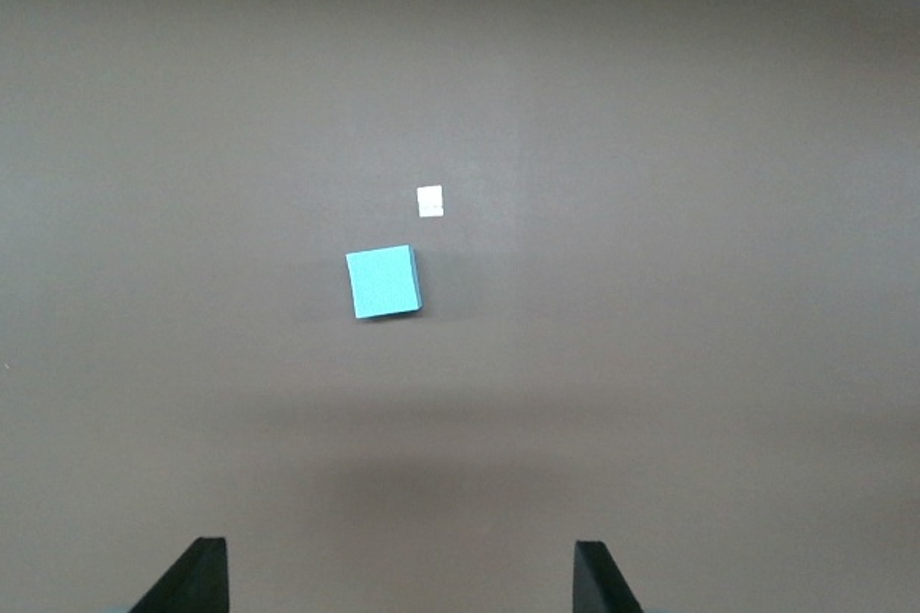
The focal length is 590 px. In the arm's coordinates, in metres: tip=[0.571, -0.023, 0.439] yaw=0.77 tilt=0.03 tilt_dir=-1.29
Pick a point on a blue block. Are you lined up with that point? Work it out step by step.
Blue block: at (383, 277)
Where the gripper would land: (437, 340)
Offset right in the picture ~ -0.047 m
Offset up in the picture ~ 0.066 m
Picture right, in the arm's axes = (cos(yaw), sin(yaw)) = (cos(0.77), sin(0.77)) = (0.718, 0.696)
Picture up, in the arm's axes = (-sin(yaw), cos(yaw)) = (-0.696, 0.718)
Move = offset right * picture right + offset up * picture up = -0.047 * (0.718, 0.696) + 0.066 * (-0.696, 0.718) = (-0.080, 0.015) m
Target = tip + move = (0.571, -0.023) + (-0.080, 0.015) = (0.491, -0.008) m
Distance to move = sqrt((-0.080)**2 + 0.015**2) = 0.081 m
Lined up (within 0.02 m)? 0.081 >= 0.02, so no
